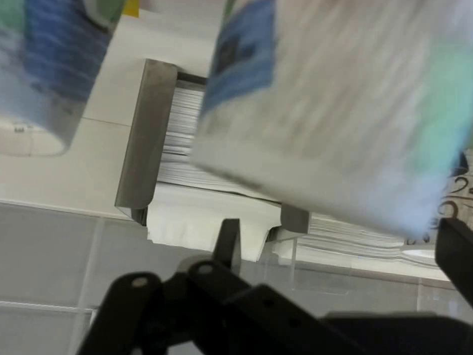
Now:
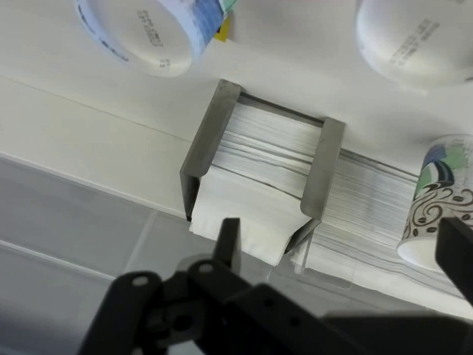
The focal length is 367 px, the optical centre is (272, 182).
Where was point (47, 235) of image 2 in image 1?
out of view
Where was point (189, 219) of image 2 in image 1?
[144, 226]
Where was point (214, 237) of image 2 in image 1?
[179, 245]
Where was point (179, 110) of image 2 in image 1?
[101, 96]
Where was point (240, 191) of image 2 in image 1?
[201, 202]
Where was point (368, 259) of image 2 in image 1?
[362, 250]
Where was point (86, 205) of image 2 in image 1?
[13, 229]
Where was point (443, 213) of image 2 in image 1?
[459, 212]
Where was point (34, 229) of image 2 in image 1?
out of view
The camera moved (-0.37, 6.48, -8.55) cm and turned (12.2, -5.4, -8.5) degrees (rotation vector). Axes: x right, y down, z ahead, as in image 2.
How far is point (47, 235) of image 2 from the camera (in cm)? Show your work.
Match in image 1: out of view, so can't triangulate
Estimated depth ≈ 46.3 cm
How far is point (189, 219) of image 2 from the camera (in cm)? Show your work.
Match in image 1: (144, 226)
Lens distortion: small
Without the rotation = (144, 226) rotated by (-12.2, 5.4, 8.5) degrees = (166, 288)
Parallax in y = 288 − 219 = 69 px
Pixels from centre = 288 − 182 = 106 px
Depth = (focal length × move down − pixels from centre × move ahead) / parallax = (367 × 6.48 − 106 × (-8.55)) / 69 = (2378.16 − (-906.3)) / 69 = 3284.46 / 69 = 47.6 cm
